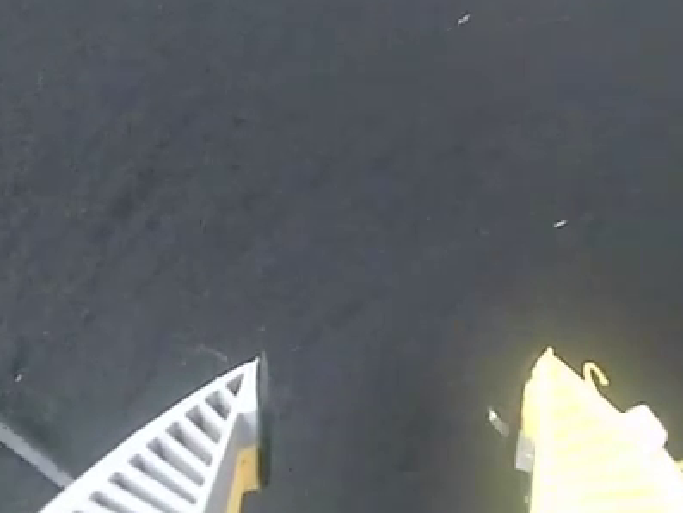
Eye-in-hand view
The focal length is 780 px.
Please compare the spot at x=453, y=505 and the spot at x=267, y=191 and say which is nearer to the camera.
the spot at x=453, y=505
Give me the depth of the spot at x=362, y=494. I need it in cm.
around 19.1 centimeters
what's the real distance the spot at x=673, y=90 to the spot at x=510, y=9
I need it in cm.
around 6.2 centimeters
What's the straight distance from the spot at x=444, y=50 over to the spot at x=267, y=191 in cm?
around 8.2 centimeters
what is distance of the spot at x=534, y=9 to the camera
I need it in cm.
around 27.5 centimeters
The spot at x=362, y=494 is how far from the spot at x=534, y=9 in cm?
around 17.9 centimeters
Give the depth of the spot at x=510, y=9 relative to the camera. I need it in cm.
around 27.4 centimeters
